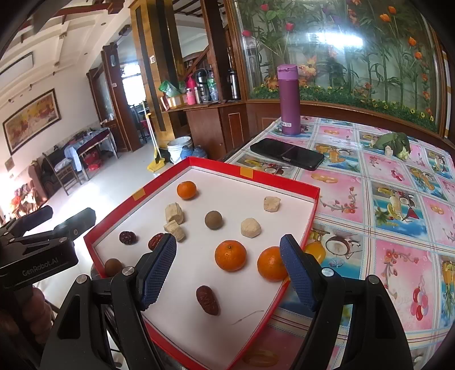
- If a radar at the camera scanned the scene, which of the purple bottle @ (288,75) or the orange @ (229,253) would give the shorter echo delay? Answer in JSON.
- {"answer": "the orange"}
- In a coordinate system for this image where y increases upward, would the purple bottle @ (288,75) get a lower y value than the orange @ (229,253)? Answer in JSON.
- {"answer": "no"}
